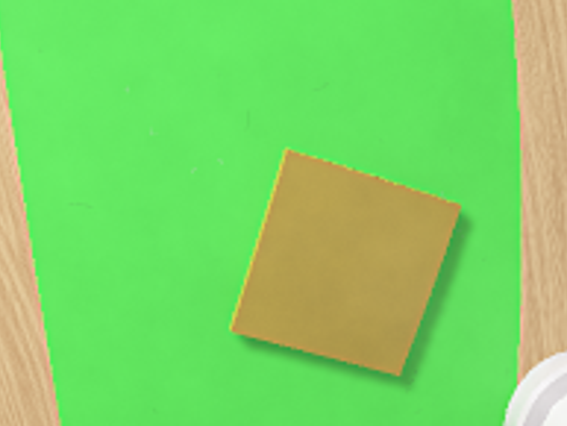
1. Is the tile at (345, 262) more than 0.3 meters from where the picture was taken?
Yes
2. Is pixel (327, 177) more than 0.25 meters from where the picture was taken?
Yes
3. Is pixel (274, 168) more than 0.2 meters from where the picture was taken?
Yes
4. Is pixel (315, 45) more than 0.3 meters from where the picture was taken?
Yes
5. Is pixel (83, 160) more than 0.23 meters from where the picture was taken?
Yes
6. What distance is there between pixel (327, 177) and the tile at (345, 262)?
2 inches
